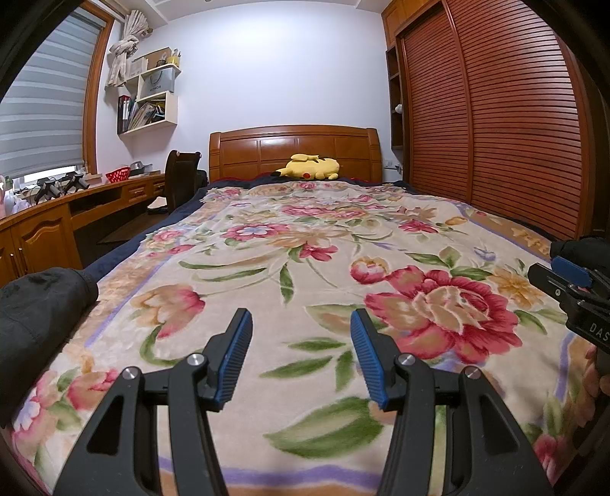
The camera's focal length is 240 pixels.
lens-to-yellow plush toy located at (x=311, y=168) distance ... 164.0 cm
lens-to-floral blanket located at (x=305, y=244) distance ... 59.8 cm
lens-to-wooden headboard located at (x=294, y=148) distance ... 179.4 cm
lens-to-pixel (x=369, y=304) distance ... 34.6 cm
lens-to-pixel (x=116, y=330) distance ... 26.0 cm
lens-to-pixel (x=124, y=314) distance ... 30.2 cm
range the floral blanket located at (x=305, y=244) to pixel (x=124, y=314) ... 44.7 cm
